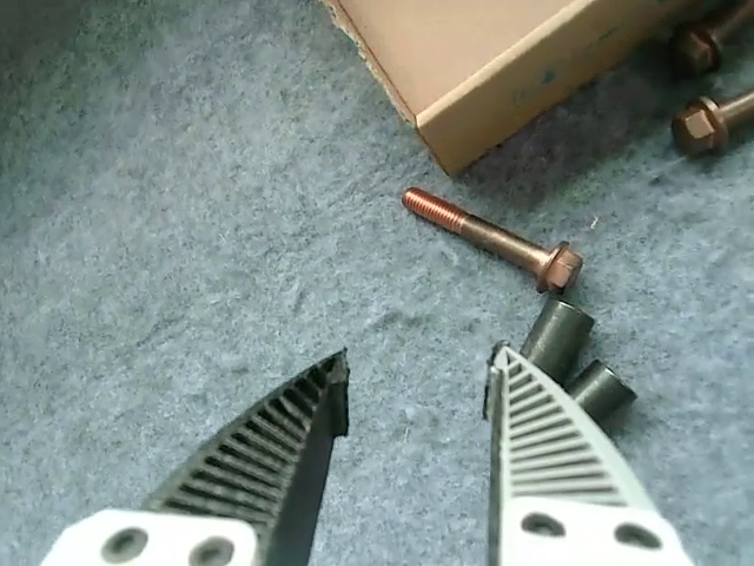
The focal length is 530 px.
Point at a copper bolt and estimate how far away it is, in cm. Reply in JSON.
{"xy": [489, 241], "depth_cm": 20.2}
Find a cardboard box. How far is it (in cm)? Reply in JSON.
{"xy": [507, 71], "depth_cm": 16.5}
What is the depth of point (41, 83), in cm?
32.0
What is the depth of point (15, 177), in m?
0.320
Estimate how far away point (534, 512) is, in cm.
7.7
